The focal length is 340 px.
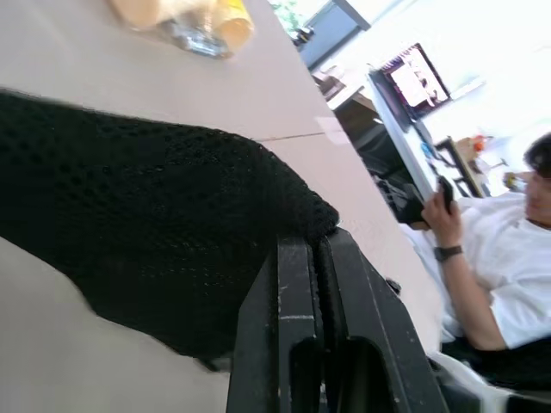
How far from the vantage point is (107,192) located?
0.10 meters

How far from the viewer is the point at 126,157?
90 millimetres

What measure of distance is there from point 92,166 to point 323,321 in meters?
0.07

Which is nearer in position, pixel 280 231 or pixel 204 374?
pixel 280 231

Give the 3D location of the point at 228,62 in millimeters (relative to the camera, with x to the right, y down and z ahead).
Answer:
(-60, -183, 424)

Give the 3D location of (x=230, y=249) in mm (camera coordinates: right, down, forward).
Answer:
(-14, 13, 104)

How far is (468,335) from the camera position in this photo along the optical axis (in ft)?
2.88

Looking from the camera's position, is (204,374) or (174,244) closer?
(174,244)

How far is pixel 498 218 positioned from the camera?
1.01m

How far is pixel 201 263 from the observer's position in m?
0.11

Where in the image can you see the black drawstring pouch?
(155, 224)

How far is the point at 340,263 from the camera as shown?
7.2 cm

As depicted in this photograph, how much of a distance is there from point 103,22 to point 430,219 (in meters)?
0.88

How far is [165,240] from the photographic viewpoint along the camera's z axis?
0.11 m

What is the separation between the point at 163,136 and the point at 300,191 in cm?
3.9

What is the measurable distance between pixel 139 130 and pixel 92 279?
78mm

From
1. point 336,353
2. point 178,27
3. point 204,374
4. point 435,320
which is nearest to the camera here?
point 336,353

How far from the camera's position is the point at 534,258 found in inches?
34.84
